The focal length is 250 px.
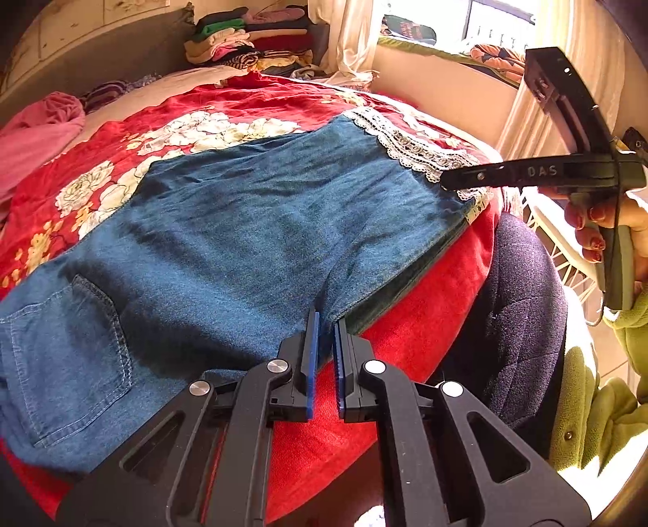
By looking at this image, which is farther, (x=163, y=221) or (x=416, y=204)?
(x=416, y=204)

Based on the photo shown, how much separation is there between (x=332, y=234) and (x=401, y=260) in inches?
1.99

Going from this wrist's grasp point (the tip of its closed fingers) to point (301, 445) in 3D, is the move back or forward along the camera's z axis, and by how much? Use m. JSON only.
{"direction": "back", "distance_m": 0.023}

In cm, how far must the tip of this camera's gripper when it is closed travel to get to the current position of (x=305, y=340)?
3.5

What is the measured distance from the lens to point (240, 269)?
0.495 ft

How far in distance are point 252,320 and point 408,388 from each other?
0.09 meters

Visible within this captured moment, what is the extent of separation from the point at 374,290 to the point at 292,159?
0.457ft

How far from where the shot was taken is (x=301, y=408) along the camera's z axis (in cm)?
6.5

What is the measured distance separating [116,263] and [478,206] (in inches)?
12.04

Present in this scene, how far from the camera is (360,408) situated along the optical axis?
0.214 feet

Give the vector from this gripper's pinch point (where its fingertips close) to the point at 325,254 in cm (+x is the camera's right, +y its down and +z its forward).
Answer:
(0.2, -3.7, 3.3)

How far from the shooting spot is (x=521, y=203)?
428 millimetres

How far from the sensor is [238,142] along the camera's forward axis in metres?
0.30

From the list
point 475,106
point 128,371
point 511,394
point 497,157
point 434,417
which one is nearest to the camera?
point 434,417

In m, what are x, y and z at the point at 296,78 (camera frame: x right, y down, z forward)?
(-0.183, -1.238, 1.381)

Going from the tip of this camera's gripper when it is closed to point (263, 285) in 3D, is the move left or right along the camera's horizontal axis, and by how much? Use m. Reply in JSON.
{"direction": "left", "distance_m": 0.036}

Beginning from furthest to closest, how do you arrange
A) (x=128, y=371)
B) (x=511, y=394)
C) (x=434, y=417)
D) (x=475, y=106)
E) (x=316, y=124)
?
(x=475, y=106) > (x=316, y=124) > (x=511, y=394) > (x=128, y=371) > (x=434, y=417)

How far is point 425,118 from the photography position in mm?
444

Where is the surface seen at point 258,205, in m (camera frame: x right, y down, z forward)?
(-0.050, -0.041, 0.183)

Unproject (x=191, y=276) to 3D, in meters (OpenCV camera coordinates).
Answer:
(-0.082, 0.011, 0.140)

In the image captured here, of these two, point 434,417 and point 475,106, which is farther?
point 475,106

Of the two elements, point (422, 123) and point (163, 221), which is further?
point (422, 123)

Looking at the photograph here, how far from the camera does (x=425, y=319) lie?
0.547 ft

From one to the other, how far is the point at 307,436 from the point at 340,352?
66mm

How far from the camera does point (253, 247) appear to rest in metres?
0.16

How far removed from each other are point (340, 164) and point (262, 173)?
0.246 feet

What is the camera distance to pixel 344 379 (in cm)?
7.6
